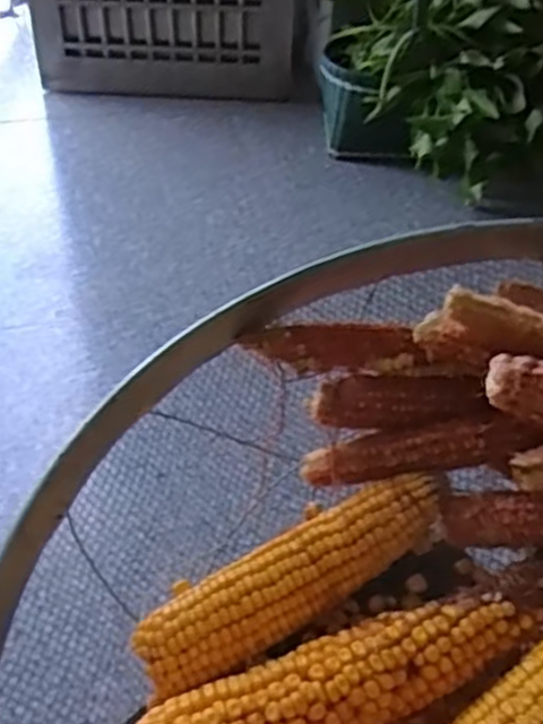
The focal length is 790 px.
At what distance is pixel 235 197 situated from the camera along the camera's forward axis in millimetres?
1527

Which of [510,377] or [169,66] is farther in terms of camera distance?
[169,66]

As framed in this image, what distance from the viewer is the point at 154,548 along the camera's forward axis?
48.2 centimetres

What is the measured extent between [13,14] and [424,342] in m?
2.177

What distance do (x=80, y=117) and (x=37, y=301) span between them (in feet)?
2.181

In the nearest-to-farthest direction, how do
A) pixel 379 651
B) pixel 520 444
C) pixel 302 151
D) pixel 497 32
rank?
1. pixel 379 651
2. pixel 520 444
3. pixel 497 32
4. pixel 302 151

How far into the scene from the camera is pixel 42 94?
186.7 centimetres

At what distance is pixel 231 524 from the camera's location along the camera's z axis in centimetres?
49.0

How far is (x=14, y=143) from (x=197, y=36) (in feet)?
1.548

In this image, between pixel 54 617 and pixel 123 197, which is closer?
pixel 54 617

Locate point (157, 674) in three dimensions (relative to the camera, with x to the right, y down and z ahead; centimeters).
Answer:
(-5.9, 16.3, 40.0)

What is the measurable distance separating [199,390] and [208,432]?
0.092ft

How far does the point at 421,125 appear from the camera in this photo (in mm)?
1468

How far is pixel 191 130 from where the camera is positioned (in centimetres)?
174.8

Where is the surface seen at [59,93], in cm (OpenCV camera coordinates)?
(-49.8, -62.9, 185.7)

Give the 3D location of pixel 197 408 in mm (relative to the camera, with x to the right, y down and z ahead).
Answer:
(-45, 29, 473)

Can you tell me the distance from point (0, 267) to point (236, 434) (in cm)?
100.4

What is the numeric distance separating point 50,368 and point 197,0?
1001 millimetres

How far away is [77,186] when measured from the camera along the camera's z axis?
1.557 meters

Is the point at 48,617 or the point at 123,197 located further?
the point at 123,197

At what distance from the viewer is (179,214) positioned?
1499 mm

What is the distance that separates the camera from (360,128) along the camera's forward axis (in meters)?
1.567

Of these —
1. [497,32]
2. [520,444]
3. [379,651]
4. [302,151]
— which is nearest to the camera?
[379,651]
